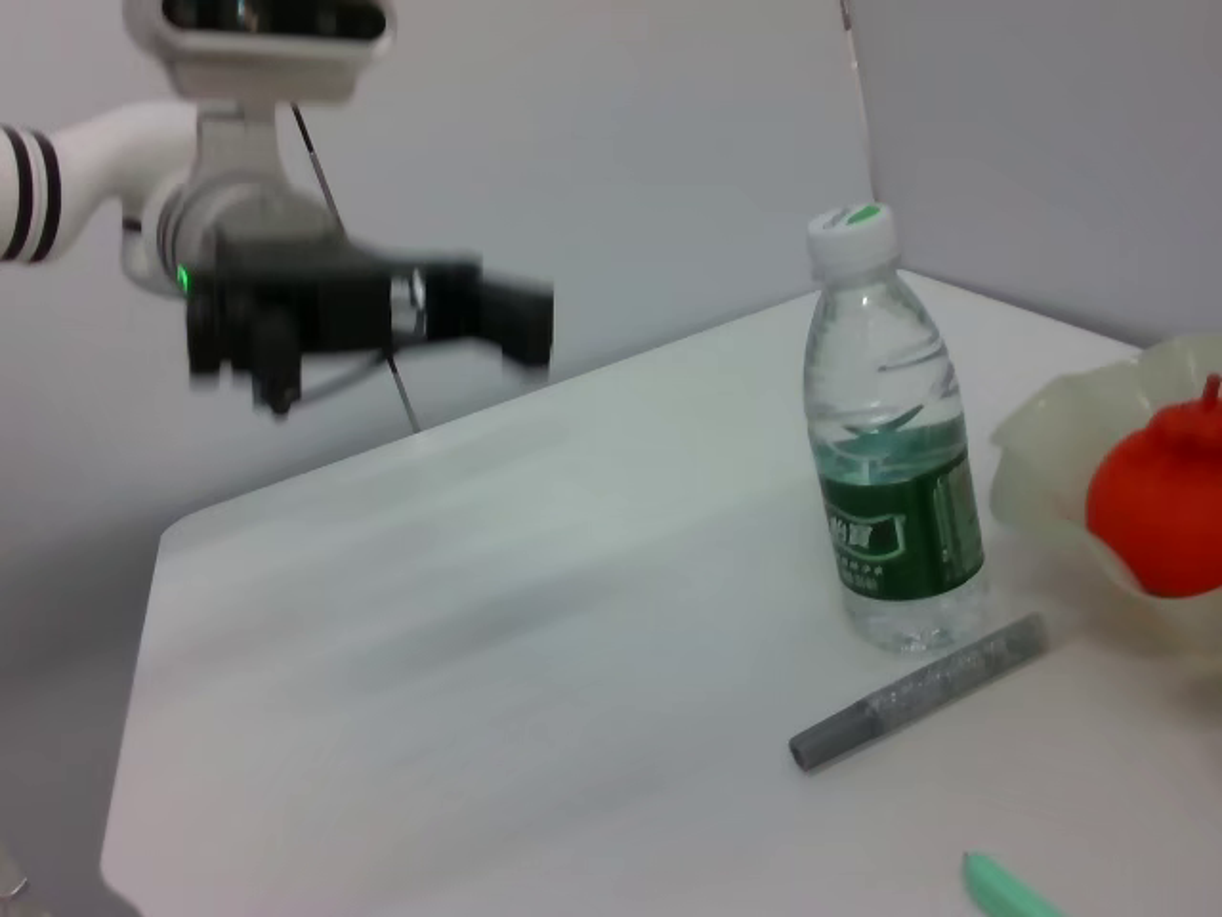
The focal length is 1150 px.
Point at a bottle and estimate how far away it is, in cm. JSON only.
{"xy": [884, 405], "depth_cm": 42.8}
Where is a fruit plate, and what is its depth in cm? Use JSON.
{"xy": [1054, 440], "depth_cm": 50.7}
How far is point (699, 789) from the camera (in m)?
0.432
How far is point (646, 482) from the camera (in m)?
0.686
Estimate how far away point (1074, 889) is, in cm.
35.0
